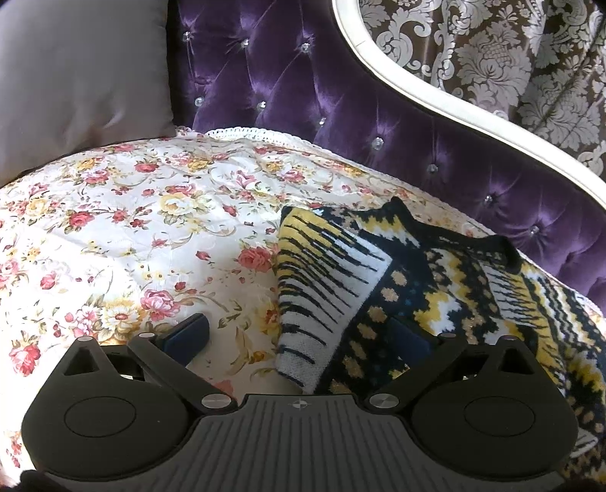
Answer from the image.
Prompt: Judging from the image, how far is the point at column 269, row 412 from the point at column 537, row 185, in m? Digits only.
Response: 0.460

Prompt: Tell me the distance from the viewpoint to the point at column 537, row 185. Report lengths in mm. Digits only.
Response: 313

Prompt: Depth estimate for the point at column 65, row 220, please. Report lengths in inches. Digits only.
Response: 6.4

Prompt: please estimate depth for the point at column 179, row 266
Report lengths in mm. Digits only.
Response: 168

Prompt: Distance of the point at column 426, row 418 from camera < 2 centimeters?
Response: Nope

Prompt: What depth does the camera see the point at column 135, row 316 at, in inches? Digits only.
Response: 5.2

